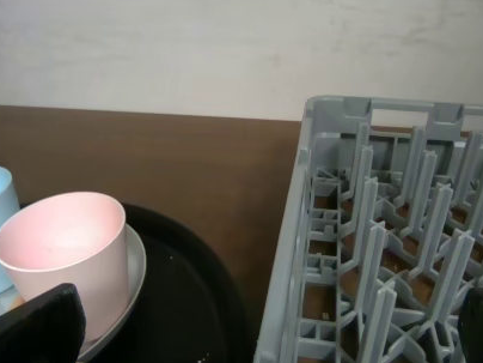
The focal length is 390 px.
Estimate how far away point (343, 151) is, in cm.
44.3
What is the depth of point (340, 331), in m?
0.262
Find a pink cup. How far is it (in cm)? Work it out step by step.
Pixel: (60, 241)
Edge pixels: (16, 213), (127, 288)
Span in the image = √((127 - 16)² + (288 - 213)²) = 134 px
Real span ≈ 8.8 cm
Depth = focal length × real span / span in the image = 390 × 8.8 / 134 = 25.6 cm
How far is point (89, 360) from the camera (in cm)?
24.1
